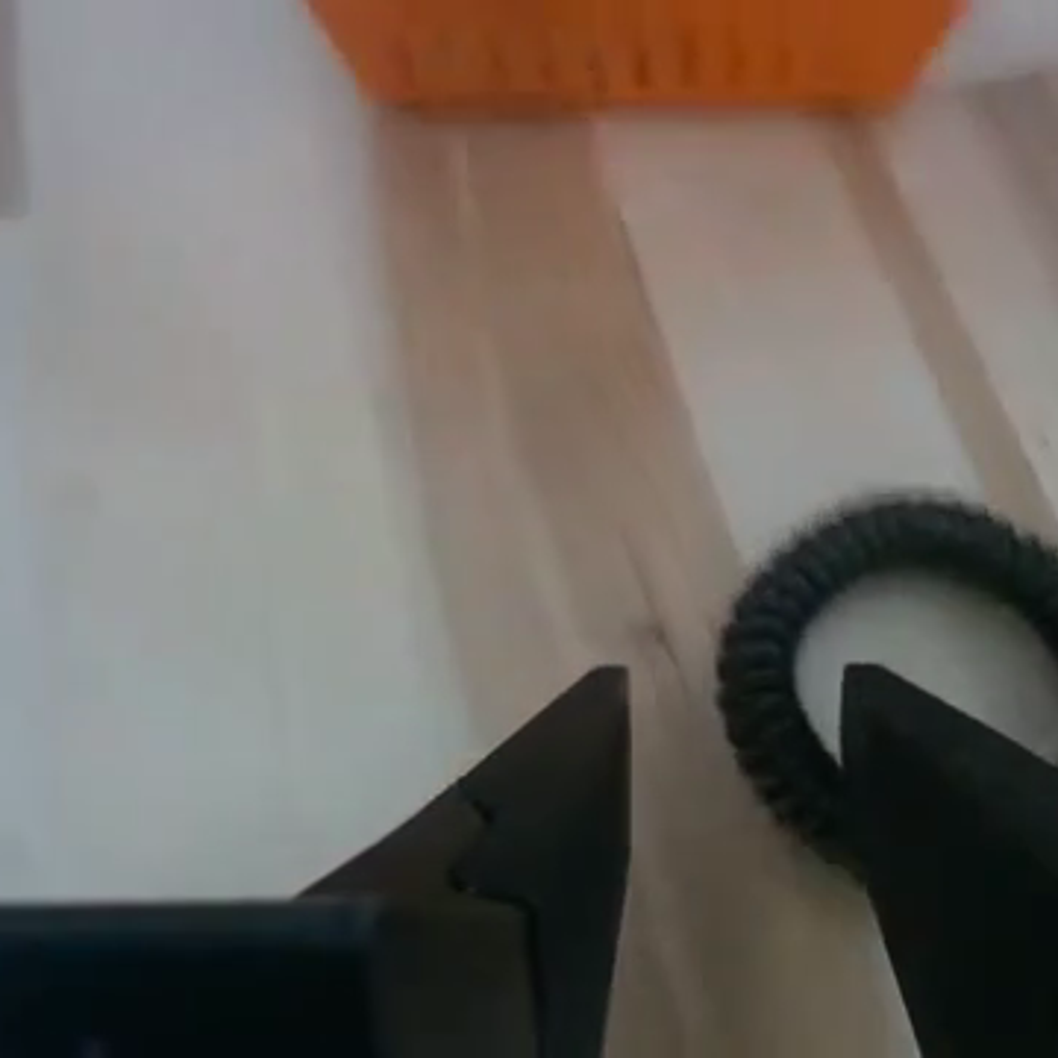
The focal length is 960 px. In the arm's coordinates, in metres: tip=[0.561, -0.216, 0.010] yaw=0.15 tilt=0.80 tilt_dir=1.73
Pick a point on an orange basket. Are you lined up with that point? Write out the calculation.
Orange basket: at (442, 54)
Going straight down, the gripper lands at: (746, 718)
Offset right in the picture ≈ -0.044 m
Offset up in the picture ≈ 0.099 m
Picture right, in the arm's axes = (cos(yaw), sin(yaw)) = (cos(0.15), sin(0.15)) = (0.989, 0.149)
Picture up, in the arm's axes = (-sin(yaw), cos(yaw)) = (-0.149, 0.989)
Move = offset right × picture right + offset up × picture up = -0.044 × (0.989, 0.149) + 0.099 × (-0.149, 0.989) = (-0.058, 0.091) m
New position = tip + move = (0.561, -0.216) + (-0.058, 0.091) = (0.503, -0.125) m
Length of the move = √((-0.058)² + 0.091²) = 0.108 m
Lined up (within 0.02 m)? 0.108 ≥ 0.02, so no
